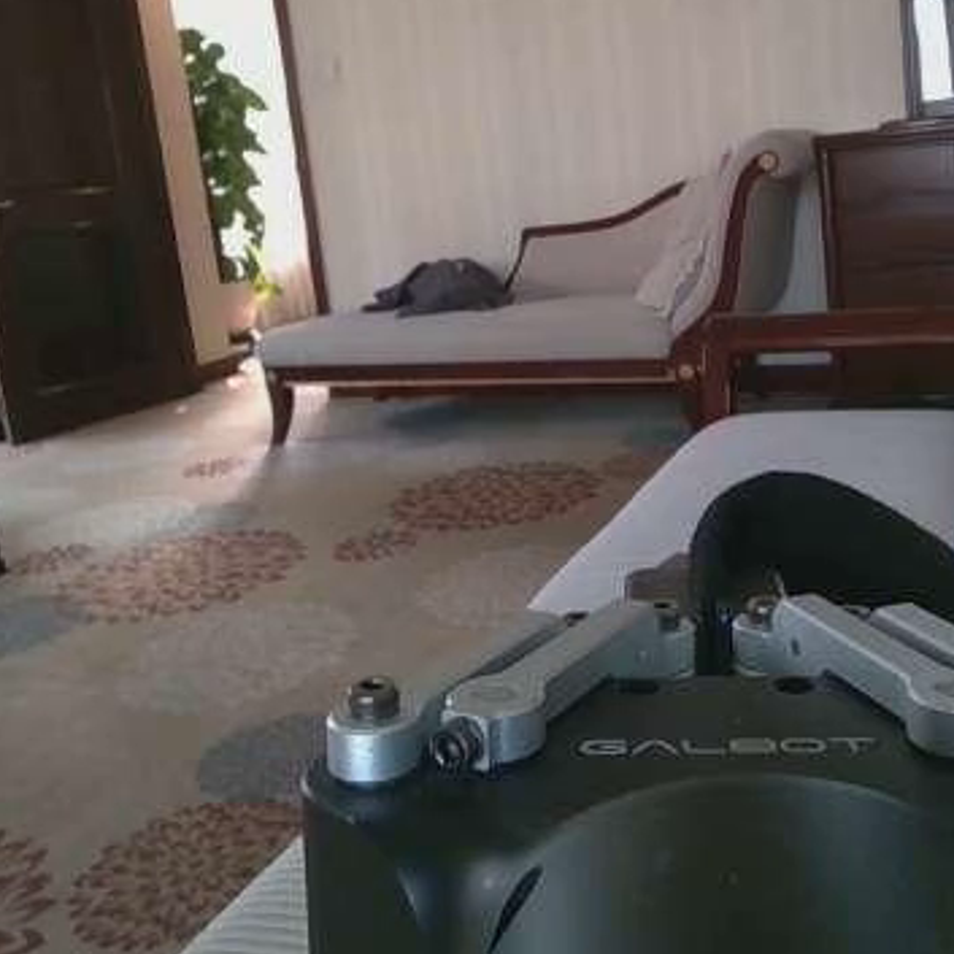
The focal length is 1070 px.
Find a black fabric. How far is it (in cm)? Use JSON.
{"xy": [449, 285], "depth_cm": 374.5}
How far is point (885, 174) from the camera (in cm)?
307.1
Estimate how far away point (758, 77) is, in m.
3.603
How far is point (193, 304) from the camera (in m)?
4.788
